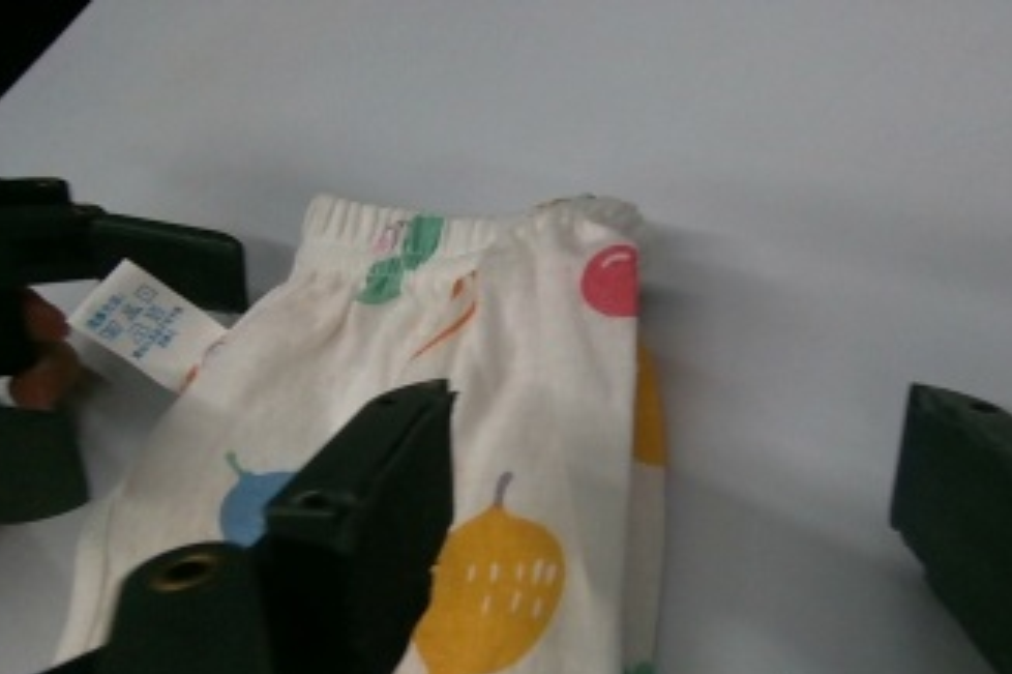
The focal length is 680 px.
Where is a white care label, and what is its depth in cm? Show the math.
Location: (141, 327)
Opposite edges: (125, 358), (171, 291)
Apparent size = √((171 - 125)² + (358 - 291)²) = 81 px
True size ≈ 2.0 cm
Distance = focal length · true size / apparent size = 680 · 2.0 / 81 = 16.8 cm
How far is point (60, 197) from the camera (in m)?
0.196
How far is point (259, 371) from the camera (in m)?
0.160
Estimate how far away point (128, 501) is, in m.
0.163
